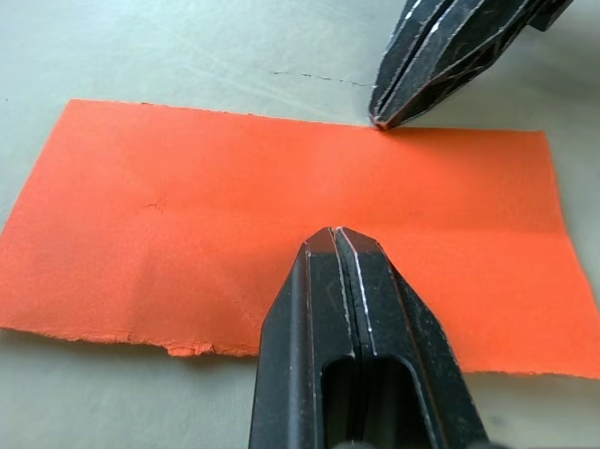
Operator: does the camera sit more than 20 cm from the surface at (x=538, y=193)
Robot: No
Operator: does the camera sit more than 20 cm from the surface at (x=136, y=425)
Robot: No
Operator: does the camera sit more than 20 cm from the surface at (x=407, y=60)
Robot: No
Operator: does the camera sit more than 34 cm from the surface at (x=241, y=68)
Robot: No
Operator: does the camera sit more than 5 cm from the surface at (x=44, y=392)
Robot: Yes
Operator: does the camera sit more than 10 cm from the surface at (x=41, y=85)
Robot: Yes
